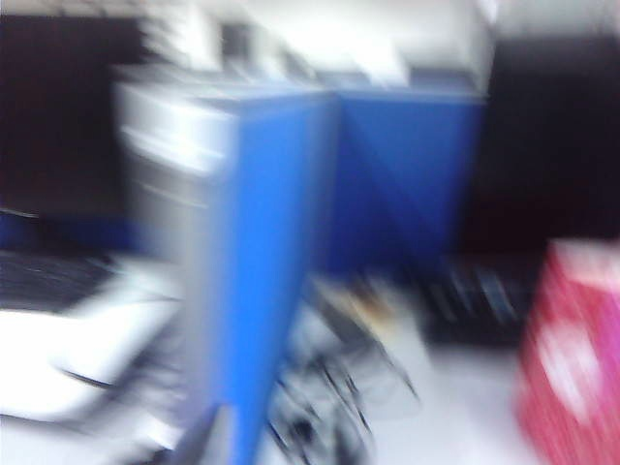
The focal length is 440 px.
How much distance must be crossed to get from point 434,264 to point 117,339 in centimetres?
63.4

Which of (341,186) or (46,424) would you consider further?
(341,186)

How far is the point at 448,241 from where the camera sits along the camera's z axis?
0.70m

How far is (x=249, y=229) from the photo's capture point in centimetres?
43.0

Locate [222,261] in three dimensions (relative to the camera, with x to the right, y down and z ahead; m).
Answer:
(-0.076, 0.022, 0.349)

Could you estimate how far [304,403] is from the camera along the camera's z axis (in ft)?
2.08

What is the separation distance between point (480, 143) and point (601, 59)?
192 mm

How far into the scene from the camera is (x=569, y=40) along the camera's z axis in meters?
0.60

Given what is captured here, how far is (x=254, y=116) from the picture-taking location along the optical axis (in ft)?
1.35

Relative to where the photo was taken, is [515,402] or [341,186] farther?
[341,186]

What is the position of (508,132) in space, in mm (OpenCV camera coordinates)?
(275, -147, 641)

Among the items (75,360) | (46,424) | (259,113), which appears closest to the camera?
(259,113)

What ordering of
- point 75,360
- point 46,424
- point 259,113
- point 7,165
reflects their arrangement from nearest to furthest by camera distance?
point 259,113 < point 46,424 < point 75,360 < point 7,165

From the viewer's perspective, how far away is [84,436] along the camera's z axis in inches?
22.43

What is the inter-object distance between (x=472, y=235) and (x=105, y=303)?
0.68 metres

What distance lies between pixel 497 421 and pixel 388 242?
1.402 feet

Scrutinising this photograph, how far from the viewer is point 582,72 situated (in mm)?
613

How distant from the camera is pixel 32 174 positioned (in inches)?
33.81

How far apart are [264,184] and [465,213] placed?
35.4 centimetres

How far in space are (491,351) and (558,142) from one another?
34.0 centimetres

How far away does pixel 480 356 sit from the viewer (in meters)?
0.72

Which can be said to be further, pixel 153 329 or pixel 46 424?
pixel 153 329

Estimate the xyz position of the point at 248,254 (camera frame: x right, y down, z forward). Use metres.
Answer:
(-0.069, 0.020, 0.433)
